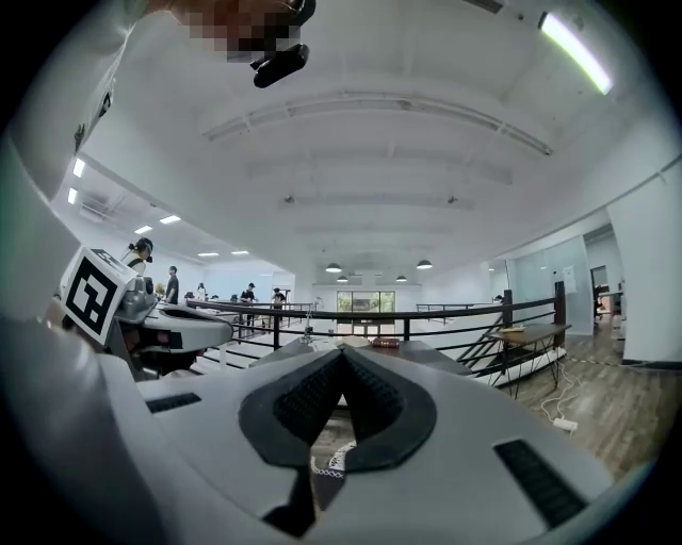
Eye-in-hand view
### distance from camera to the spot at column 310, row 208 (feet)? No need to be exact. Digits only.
14

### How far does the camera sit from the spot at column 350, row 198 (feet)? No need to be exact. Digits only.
13

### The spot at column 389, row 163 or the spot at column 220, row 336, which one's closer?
spot at column 220, row 336

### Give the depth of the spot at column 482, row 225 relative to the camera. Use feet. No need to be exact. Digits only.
12

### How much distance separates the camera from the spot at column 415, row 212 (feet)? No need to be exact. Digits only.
14

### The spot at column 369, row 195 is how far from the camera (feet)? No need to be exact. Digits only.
12

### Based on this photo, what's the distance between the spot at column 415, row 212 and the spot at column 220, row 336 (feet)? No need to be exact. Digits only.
16

